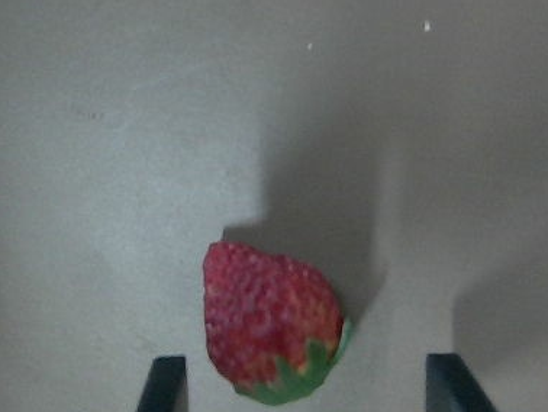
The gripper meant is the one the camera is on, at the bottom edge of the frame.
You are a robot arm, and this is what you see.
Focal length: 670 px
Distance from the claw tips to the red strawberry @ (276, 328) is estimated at 2.4 cm.
